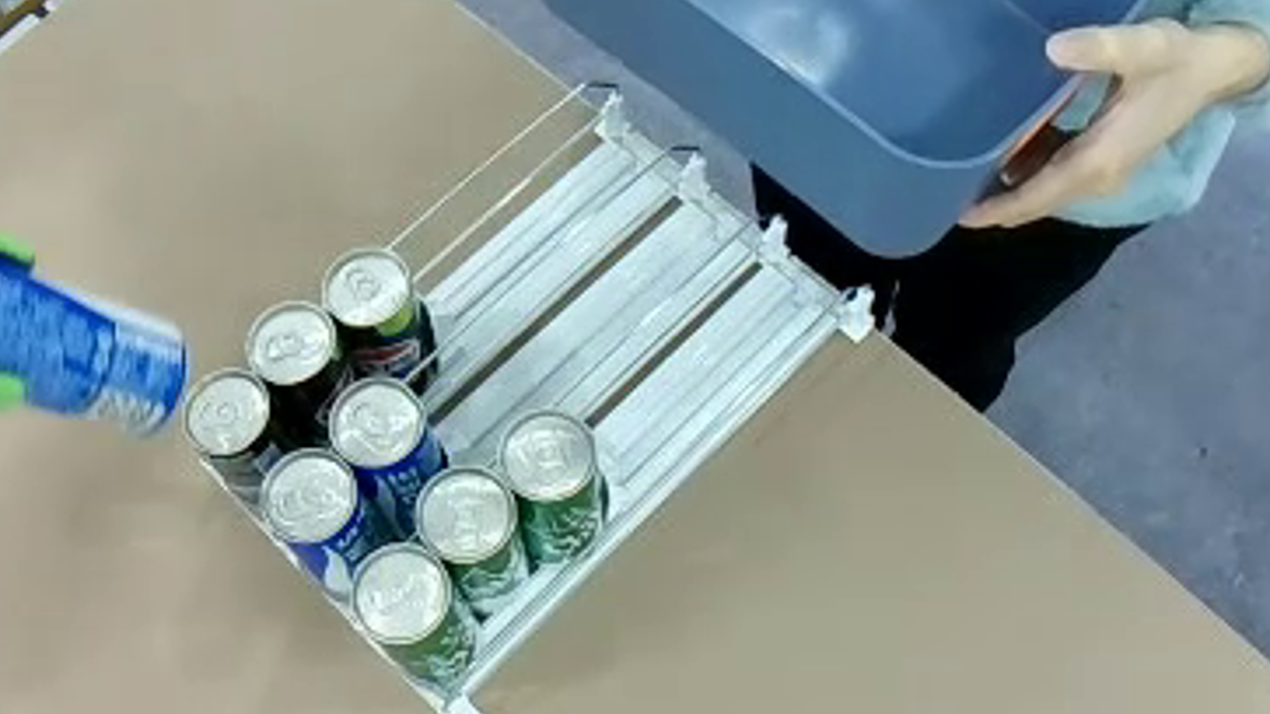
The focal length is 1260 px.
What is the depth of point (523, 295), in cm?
83.3
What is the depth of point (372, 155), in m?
0.877
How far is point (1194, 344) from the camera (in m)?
1.858
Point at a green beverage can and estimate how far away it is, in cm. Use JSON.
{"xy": [551, 463], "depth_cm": 64.4}
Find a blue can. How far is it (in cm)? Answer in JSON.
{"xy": [75, 355], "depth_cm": 46.5}
